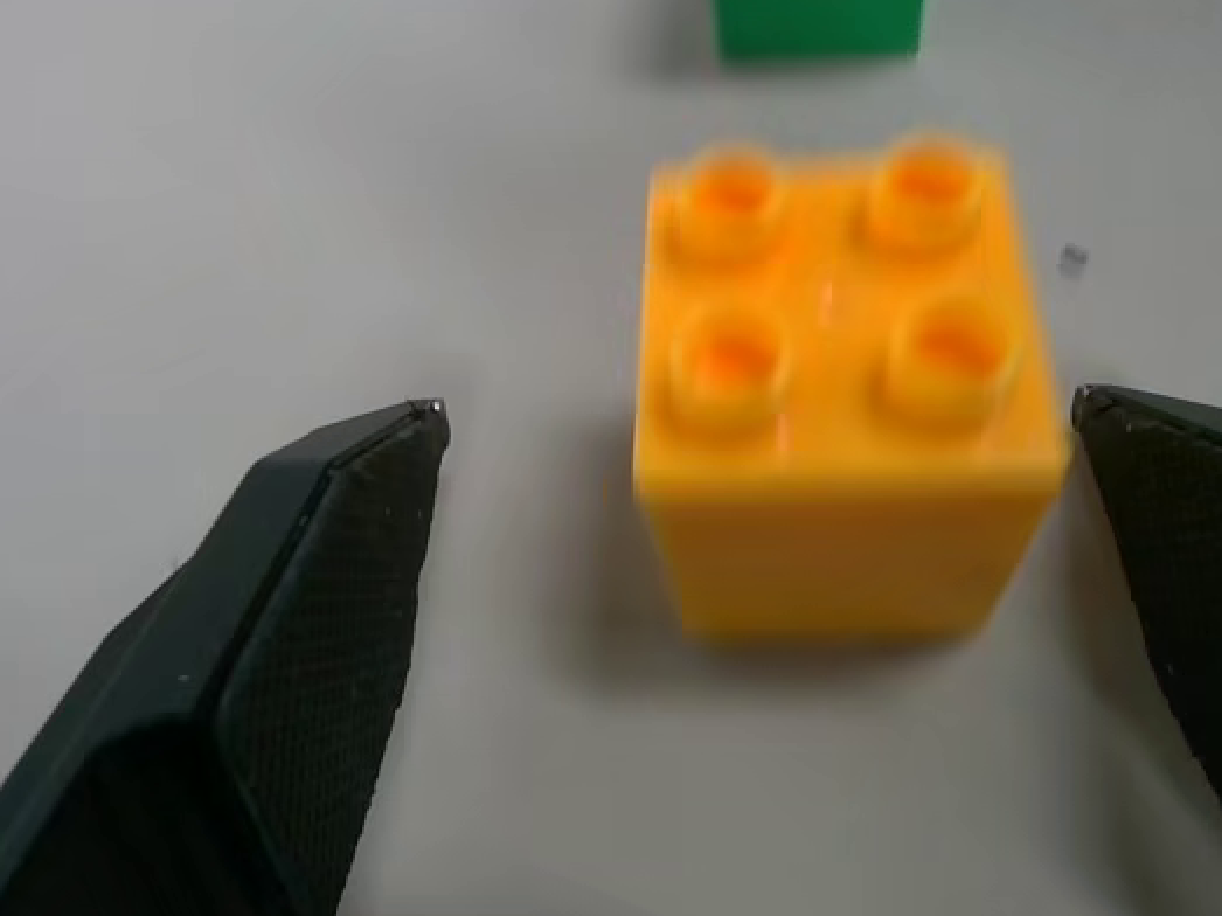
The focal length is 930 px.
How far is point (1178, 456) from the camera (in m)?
0.08
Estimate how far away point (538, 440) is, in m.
0.11
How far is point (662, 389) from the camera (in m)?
0.07
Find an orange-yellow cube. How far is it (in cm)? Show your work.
Position in the image: (842, 398)
Endpoints: (641, 390), (1052, 390)
Apparent size = 1052 - 641 = 411 px
Physical size ≈ 3.2 cm
Depth = focal length · physical size / apparent size = 930 · 3.2 / 411 = 7.2 cm
